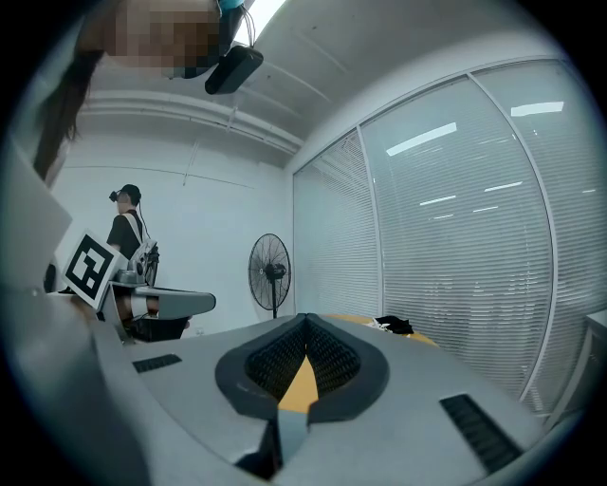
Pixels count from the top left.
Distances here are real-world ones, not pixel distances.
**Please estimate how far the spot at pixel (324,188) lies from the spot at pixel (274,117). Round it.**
6 feet

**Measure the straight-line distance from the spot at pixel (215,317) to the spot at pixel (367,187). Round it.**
6 feet

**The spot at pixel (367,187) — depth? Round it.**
3 feet

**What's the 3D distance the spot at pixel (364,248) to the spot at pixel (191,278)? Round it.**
6 feet

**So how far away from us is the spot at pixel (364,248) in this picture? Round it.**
3 feet

